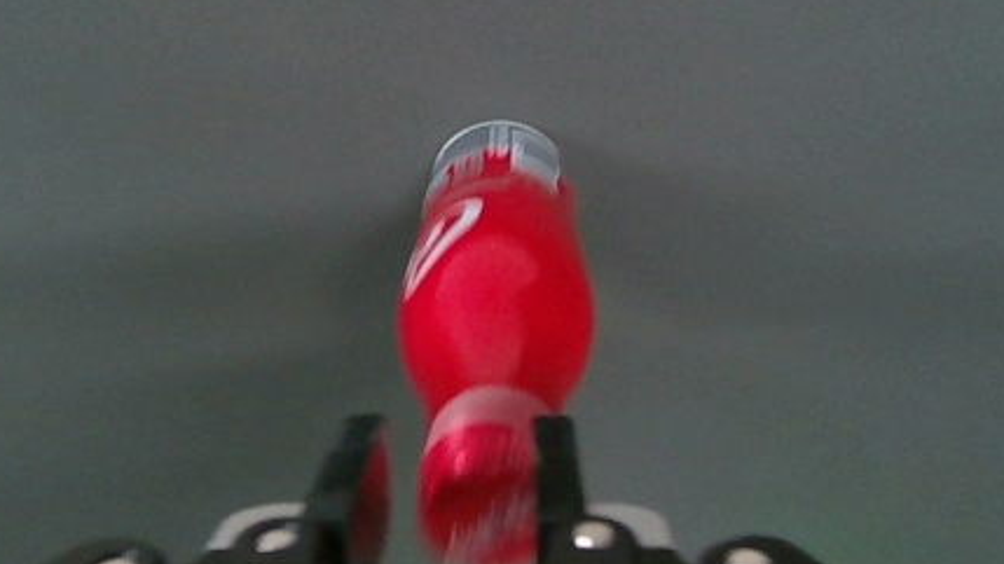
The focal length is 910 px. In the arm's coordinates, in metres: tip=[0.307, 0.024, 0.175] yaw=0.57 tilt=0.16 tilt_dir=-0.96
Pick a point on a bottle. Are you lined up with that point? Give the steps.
Bottle: at (494, 310)
Spot straight below the gripper: (451, 406)
Gap right in the image ≈ 0.007 m
Gap up in the image ≈ 0.000 m
Image right, in the arm's axes = (cos(yaw), sin(yaw)) = (cos(0.57), sin(0.57)) = (0.842, 0.540)
Image up, in the arm's axes = (-sin(yaw), cos(yaw)) = (-0.540, 0.842)
Move = gap right × image right + gap up × image up = 0.007 × (0.842, 0.540) + 0.000 × (-0.540, 0.842) = (0.006, 0.004) m
Goal = tip + move = (0.307, 0.024) + (0.006, 0.004) = (0.313, 0.028) m
Length of the move = √(0.006² + 0.004²) = 0.007 m
Lined up (within 0.02 m)? 0.007 < 0.02, so yes
